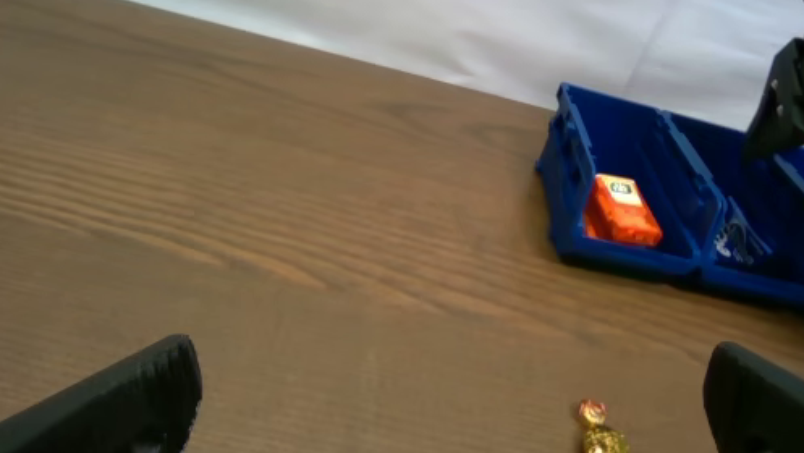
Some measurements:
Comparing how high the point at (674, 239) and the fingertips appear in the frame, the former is higher.
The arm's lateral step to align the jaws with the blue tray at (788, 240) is 0.259 m to the right.
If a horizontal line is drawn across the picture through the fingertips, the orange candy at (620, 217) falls above it.
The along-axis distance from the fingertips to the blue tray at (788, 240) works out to 0.298 m.
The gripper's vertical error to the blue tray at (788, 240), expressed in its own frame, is 0.156 m down.
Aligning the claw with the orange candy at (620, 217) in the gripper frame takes 0.113 m to the right and 0.123 m down.
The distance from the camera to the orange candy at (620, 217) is 0.384 m.
